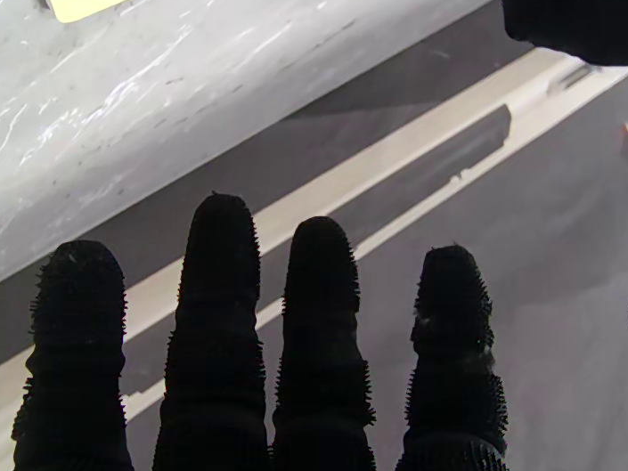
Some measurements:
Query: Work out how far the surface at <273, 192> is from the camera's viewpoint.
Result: Its depth is about 52.0 centimeters.
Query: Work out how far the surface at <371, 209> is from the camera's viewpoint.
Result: Its depth is about 56.0 centimeters.
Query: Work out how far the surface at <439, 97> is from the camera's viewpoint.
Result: Its depth is about 59.4 centimeters.
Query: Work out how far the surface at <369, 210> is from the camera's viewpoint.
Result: Its depth is about 55.9 centimeters.
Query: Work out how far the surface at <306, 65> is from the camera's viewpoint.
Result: Its depth is about 40.7 centimeters.
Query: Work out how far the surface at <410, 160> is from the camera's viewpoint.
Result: Its depth is about 57.8 centimeters.
